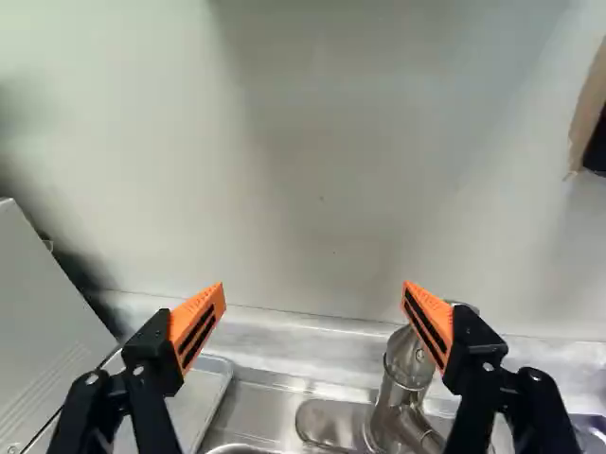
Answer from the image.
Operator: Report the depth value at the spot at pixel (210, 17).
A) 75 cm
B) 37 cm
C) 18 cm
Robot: C)
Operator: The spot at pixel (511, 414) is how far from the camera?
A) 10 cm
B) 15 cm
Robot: A)
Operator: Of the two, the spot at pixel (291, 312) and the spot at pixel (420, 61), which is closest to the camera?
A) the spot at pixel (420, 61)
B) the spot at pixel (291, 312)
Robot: A)
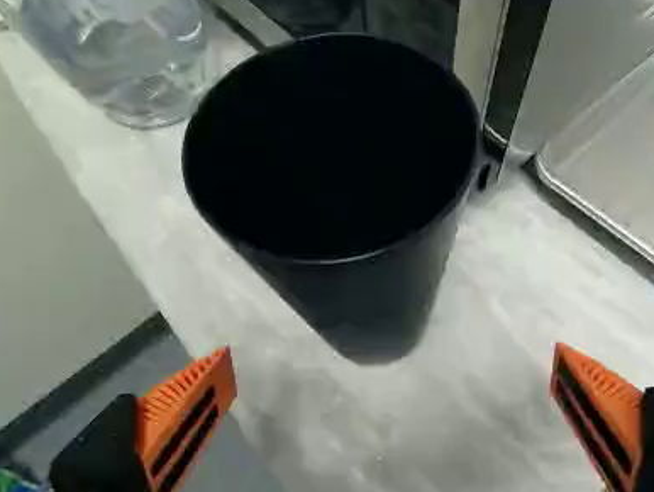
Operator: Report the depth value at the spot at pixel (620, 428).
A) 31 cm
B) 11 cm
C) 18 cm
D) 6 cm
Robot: B)
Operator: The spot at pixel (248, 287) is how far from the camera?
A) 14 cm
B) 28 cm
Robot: B)
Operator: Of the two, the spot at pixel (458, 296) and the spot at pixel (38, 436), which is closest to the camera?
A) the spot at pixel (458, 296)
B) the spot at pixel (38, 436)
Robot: A)
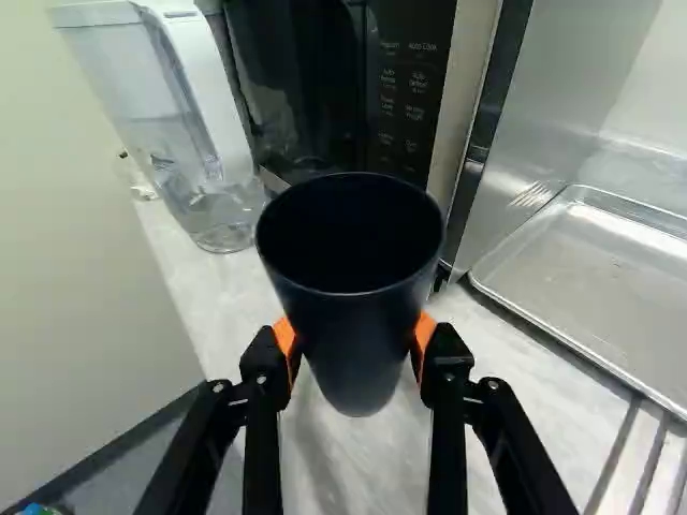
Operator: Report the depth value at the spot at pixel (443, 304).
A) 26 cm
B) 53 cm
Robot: A)
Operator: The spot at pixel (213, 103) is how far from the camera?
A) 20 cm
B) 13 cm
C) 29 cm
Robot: A)
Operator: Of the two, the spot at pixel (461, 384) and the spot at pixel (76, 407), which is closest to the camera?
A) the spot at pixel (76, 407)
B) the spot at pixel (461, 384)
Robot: B)
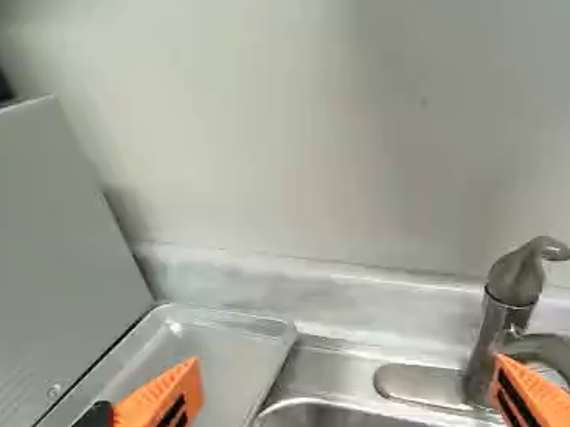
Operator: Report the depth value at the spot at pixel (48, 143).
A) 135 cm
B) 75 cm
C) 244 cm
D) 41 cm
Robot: D)
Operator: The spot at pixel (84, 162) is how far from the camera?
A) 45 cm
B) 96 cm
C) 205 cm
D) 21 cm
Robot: A)
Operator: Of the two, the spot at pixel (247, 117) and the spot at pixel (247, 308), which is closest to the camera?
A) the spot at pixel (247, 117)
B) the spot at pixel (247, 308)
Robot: A)
